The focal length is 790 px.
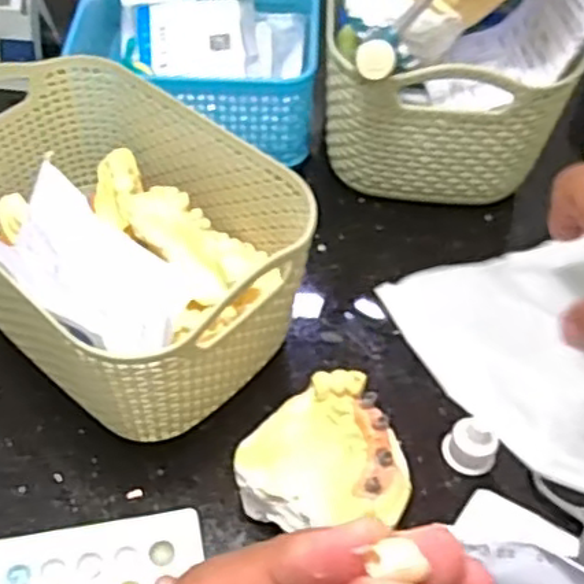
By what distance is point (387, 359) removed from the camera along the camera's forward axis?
36.8cm

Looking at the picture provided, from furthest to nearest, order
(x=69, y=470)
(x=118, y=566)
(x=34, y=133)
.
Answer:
(x=34, y=133) → (x=69, y=470) → (x=118, y=566)

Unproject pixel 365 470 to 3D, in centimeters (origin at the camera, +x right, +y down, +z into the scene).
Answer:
(2.6, 6.5, 29.0)

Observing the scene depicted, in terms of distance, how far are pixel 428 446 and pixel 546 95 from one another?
16.5 centimetres

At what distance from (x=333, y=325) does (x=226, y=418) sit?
7.2 centimetres

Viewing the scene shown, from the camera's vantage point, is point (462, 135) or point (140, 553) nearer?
point (140, 553)

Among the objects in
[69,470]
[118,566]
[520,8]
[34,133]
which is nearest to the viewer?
[118,566]

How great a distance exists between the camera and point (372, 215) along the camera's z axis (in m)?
0.423

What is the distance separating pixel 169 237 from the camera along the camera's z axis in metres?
0.341

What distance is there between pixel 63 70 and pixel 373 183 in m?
0.167

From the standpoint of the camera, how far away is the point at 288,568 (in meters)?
0.164

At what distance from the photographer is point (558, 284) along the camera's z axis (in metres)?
0.376

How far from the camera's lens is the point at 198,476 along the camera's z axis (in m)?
0.323

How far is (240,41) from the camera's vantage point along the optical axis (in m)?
0.473

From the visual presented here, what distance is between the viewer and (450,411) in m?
0.352

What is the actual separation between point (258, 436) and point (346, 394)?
38mm

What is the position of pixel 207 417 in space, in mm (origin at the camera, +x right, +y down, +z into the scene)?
(-37, 54, 336)

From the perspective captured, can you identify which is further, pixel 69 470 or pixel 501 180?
pixel 501 180

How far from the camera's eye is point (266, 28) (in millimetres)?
484

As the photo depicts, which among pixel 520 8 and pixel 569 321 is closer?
pixel 569 321

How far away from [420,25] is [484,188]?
0.089 metres

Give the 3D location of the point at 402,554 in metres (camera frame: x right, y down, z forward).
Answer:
(0.022, 0.053, 0.162)

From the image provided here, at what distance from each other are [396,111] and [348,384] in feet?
0.451
